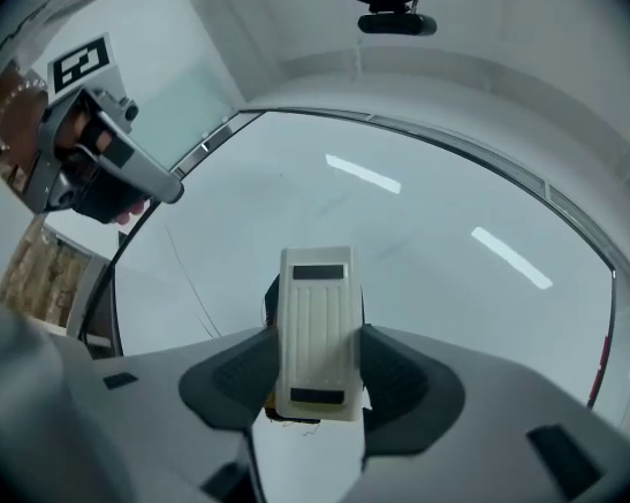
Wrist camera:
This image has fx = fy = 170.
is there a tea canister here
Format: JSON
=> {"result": false}
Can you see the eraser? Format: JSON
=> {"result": true}
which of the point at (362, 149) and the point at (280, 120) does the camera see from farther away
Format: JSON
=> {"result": "point at (280, 120)"}
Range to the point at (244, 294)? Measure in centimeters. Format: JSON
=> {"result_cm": 25.9}
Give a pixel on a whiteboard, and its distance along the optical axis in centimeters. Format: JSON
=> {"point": [441, 215], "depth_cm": 22.3}
